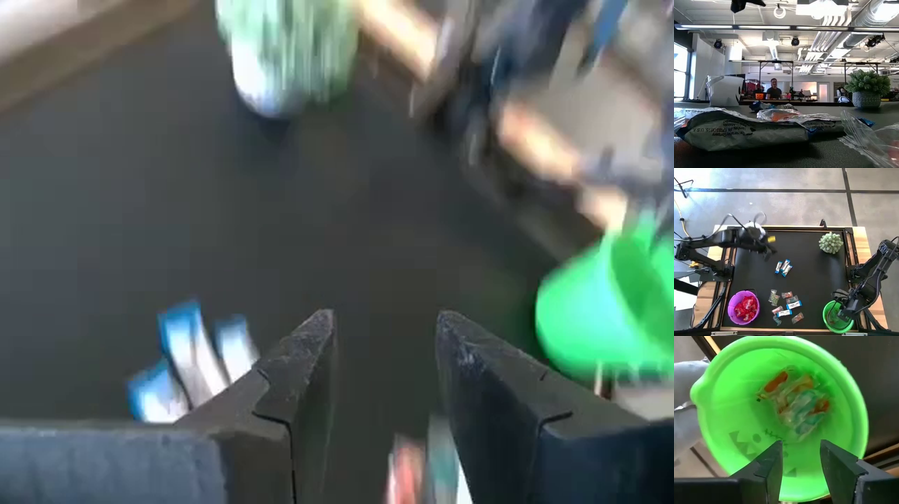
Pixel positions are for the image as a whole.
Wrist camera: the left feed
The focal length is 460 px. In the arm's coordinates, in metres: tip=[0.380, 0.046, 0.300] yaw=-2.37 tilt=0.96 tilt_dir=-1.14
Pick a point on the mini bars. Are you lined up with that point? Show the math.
Mini bars: pixel (185, 356)
Spot straight below the gripper: (195, 463)
Offset right in the picture ≈ -0.021 m
Offset up in the picture ≈ 0.080 m
Picture right, in the arm's axes = (cos(yaw), sin(yaw)) = (cos(-2.37), sin(-2.37)) = (-0.717, -0.697)
Picture up, in the arm's axes = (-sin(yaw), cos(yaw)) = (0.697, -0.717)
Move = offset right × picture right + offset up × picture up = -0.021 × (-0.717, -0.697) + 0.080 × (0.697, -0.717) = (0.071, -0.043) m
Goal = tip + move = (0.380, 0.046) + (0.071, -0.043) = (0.451, 0.003) m
Distance to move = √(0.071² + (-0.043)²) = 0.083 m
Lined up (within 0.02 m)? 0.083 ≥ 0.02, so no
